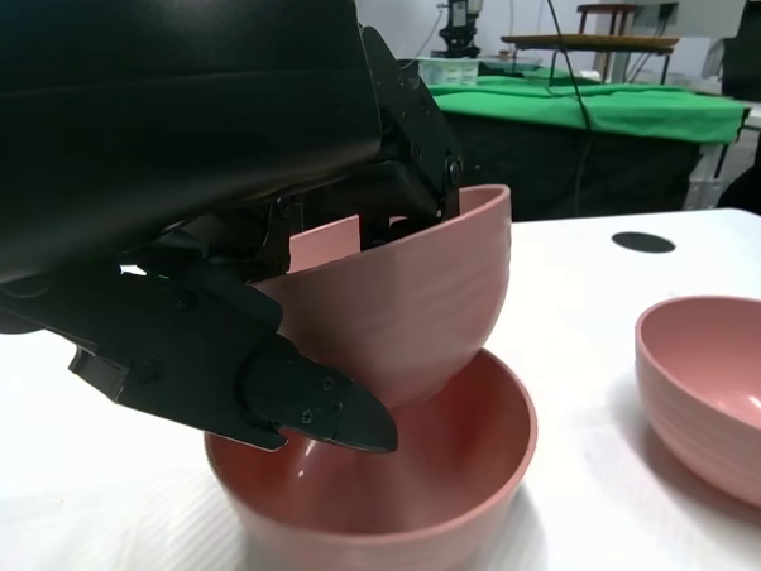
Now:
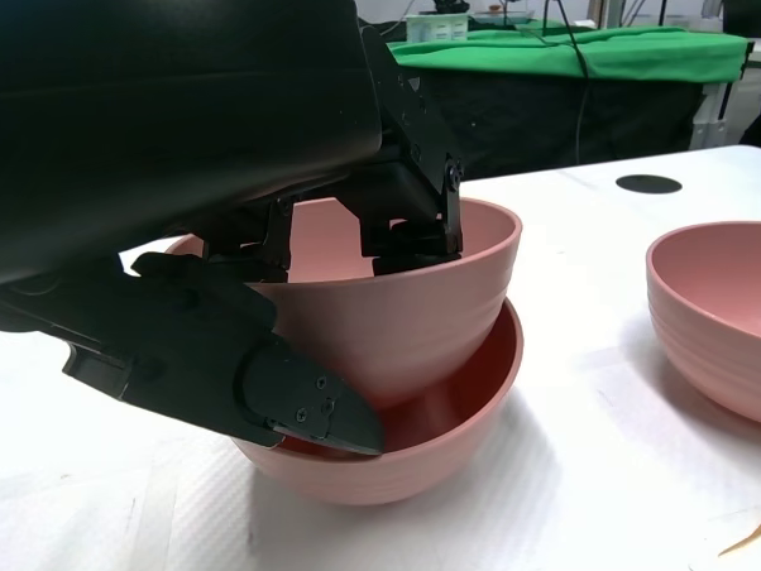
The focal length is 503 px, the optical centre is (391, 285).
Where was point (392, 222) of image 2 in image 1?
moved
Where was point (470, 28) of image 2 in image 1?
[480, 73]
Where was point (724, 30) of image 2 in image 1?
[723, 92]
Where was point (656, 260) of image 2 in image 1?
[645, 330]
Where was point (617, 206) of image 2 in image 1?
[611, 263]
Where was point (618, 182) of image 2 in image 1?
[614, 238]
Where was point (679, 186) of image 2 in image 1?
[672, 246]
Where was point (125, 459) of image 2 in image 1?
[118, 490]
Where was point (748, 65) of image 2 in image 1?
[744, 128]
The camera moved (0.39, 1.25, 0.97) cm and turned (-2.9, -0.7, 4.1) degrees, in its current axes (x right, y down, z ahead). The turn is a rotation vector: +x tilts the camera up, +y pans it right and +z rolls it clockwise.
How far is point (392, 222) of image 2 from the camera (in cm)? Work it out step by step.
Match in image 1: it moved, so can't triangulate
Depth: about 13.9 cm
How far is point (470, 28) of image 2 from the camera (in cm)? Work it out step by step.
Match in image 1: (480, 73)
Lens distortion: small
Corrected for the turn = (480, 73) rotated by (2.9, 0.7, -4.1) degrees = (472, 36)
Shift in y = 36 - 28 = 8 px, too small to triangulate
Depth: about 113.9 cm
